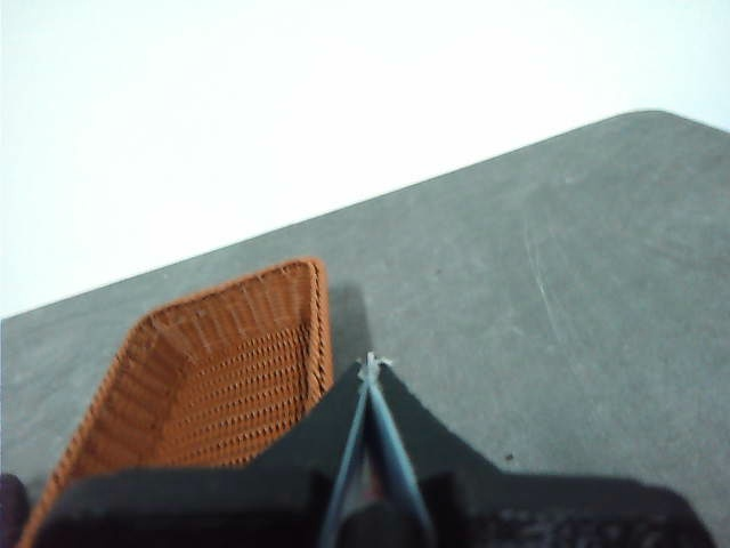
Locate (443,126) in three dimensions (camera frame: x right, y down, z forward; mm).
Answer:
(97, -205, 721)

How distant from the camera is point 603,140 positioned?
68.4 cm

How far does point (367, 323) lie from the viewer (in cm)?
48.3

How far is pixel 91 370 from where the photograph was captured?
565mm

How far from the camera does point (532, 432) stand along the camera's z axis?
0.326 metres

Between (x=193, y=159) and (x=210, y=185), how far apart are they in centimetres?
4.2

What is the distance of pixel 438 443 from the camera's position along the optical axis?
8.7 centimetres

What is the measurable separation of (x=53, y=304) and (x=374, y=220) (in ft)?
1.682

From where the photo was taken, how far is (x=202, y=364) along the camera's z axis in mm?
494

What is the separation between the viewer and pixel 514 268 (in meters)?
0.487

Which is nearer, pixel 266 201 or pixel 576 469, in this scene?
pixel 576 469

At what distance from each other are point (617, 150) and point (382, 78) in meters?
0.312

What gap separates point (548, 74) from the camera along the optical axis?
27.51 inches

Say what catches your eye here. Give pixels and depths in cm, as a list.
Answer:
- basket (217, 377): 47.0 cm

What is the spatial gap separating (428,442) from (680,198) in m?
0.518

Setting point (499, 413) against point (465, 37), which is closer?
point (499, 413)

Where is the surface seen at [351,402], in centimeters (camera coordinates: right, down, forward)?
(-0.4, 2.6, 10.2)

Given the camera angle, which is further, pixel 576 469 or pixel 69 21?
pixel 69 21
